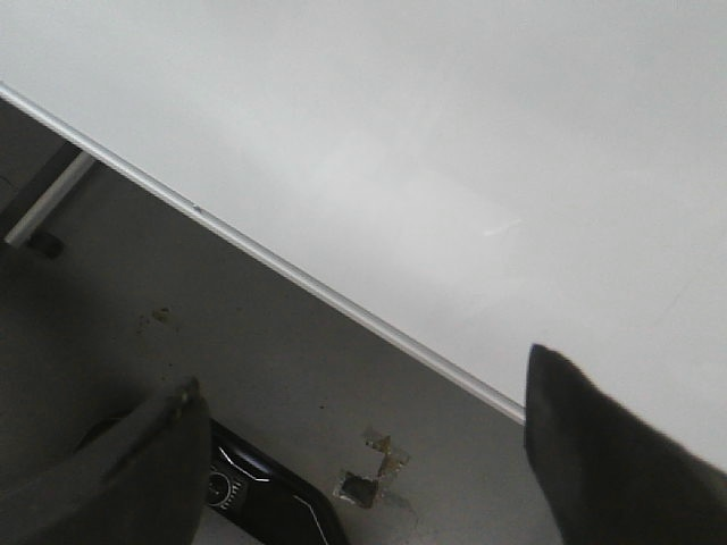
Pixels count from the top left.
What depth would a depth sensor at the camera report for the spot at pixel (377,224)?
41.0 cm.

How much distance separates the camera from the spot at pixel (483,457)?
104.5 cm.

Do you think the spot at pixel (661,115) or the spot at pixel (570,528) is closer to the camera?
The spot at pixel (570,528).

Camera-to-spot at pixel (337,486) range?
103.3 cm.

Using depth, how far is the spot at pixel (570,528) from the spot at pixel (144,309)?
117.5 cm.

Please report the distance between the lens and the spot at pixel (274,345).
112.9 cm.

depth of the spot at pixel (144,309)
116.6 cm.

